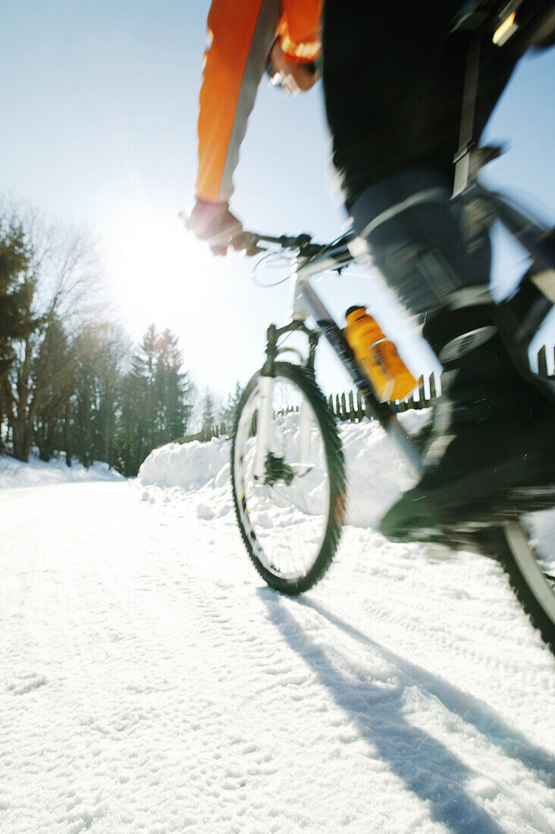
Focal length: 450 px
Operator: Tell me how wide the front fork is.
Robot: It measures about 0.14 m.
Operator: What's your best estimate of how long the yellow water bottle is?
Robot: It's about 0.19 m long.
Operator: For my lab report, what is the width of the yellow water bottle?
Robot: It's about 0.07 m across.
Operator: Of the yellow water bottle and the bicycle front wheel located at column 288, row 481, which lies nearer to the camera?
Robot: The yellow water bottle, I think.
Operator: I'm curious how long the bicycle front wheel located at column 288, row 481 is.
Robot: 0.66 m.
